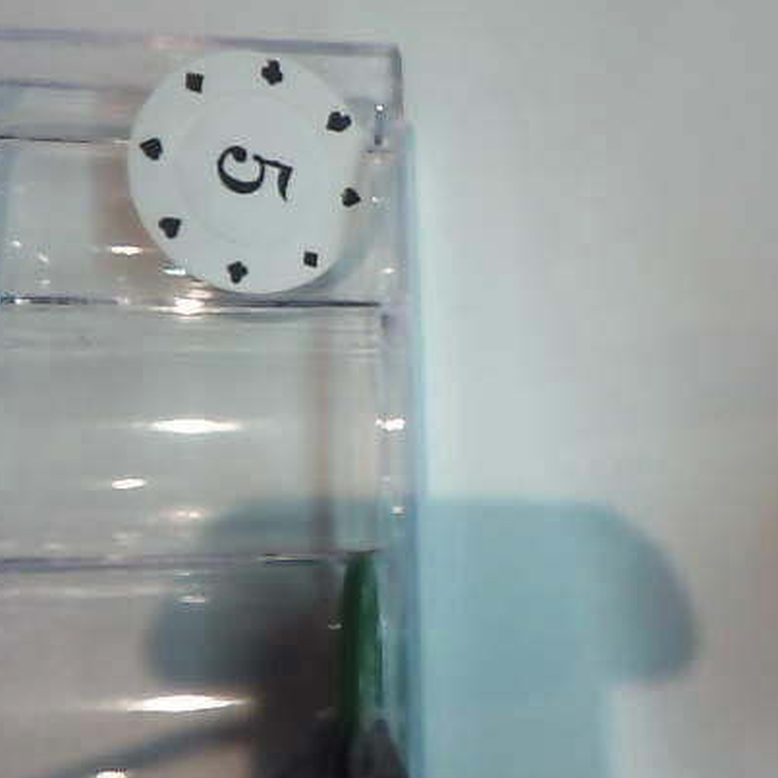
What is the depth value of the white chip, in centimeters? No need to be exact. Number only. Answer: 14
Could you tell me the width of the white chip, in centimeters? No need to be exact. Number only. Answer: 4
